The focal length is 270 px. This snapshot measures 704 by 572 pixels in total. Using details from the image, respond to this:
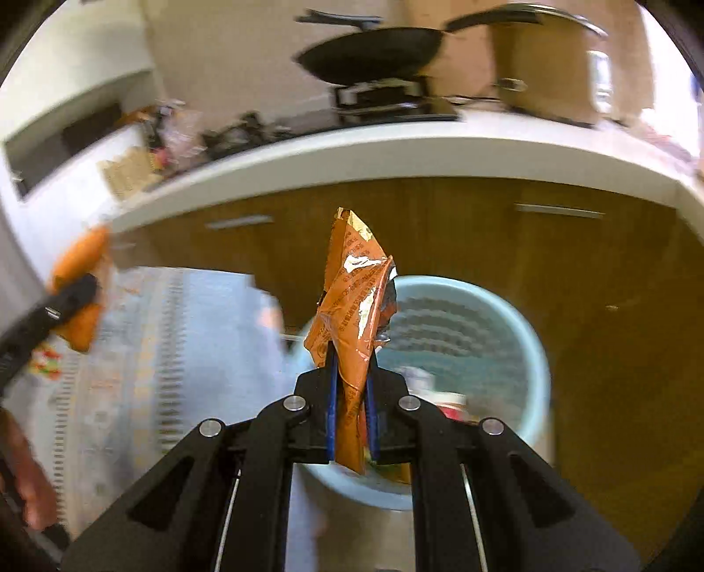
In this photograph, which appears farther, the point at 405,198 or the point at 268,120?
the point at 268,120

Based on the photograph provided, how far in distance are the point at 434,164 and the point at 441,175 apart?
1.7cm

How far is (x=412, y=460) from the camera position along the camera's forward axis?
0.064 m

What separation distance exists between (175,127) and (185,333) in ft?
3.103

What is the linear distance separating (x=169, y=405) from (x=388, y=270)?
0.253m

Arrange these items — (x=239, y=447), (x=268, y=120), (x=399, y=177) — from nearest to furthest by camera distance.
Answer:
(x=239, y=447) < (x=399, y=177) < (x=268, y=120)

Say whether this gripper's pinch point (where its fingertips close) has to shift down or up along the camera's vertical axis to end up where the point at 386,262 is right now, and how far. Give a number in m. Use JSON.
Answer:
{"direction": "up", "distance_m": 0.047}

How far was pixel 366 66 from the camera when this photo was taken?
1.209 ft

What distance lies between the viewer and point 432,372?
0.437m

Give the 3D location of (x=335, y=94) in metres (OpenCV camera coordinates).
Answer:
(-0.035, -0.437, 0.506)

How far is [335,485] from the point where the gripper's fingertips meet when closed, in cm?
14.3

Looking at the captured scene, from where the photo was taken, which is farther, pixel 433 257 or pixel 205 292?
pixel 433 257

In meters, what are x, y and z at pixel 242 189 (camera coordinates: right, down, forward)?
(-0.164, -0.145, 0.369)

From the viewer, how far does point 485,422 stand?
6.6 centimetres

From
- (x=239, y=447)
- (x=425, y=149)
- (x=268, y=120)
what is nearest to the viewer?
(x=239, y=447)

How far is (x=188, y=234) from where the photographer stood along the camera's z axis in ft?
1.580

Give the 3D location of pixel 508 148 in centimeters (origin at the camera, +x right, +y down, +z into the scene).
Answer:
(17.7, -15.5, 23.8)

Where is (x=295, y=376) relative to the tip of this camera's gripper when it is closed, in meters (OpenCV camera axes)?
(-0.059, 0.058, 0.139)

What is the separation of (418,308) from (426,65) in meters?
0.459

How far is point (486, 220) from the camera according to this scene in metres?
0.328

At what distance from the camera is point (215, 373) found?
0.231 meters

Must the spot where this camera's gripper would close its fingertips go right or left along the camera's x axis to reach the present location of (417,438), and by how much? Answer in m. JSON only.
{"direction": "right", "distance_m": 0.017}

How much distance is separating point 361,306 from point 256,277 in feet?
1.542

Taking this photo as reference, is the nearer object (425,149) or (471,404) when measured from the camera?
(425,149)

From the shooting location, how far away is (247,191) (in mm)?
369

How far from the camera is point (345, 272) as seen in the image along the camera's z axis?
0.118 m

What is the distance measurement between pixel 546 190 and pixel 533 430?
280 millimetres
